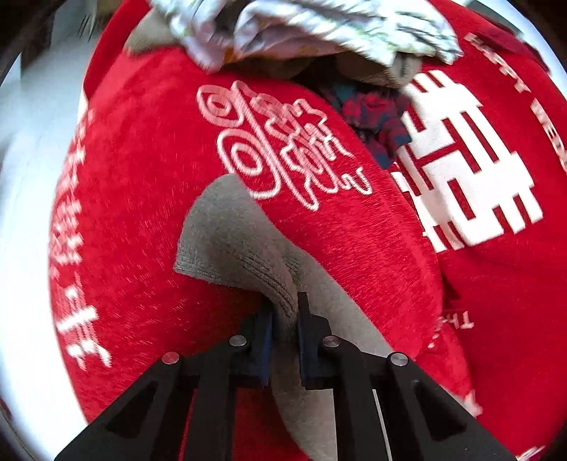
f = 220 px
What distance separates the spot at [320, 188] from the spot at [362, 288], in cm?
10

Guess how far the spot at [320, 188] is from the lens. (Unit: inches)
8

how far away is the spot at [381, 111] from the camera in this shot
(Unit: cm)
29

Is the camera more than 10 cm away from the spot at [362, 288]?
yep

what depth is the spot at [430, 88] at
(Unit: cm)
28

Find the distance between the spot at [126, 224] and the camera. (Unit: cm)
12

